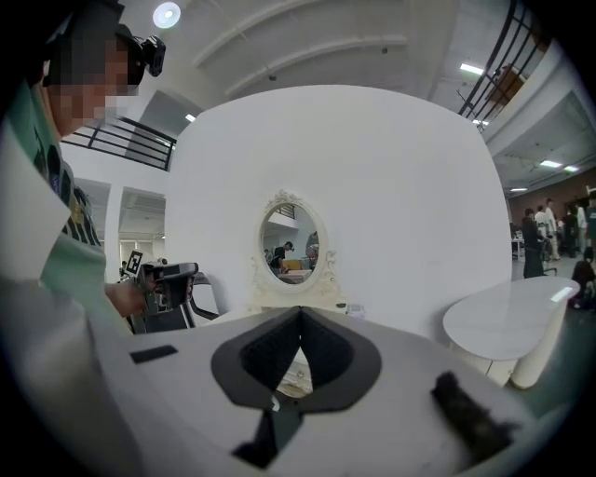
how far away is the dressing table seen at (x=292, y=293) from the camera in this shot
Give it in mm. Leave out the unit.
935
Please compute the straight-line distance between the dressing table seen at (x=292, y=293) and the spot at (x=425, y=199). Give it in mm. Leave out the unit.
1037
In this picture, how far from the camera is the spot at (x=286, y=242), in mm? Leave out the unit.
994
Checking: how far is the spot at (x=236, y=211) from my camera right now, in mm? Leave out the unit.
1139
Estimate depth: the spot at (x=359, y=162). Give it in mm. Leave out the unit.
790
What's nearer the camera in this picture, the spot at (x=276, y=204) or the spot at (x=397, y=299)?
spot at (x=397, y=299)
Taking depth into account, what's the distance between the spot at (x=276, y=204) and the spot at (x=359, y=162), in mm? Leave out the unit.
627
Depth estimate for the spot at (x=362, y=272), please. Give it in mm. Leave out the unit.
789
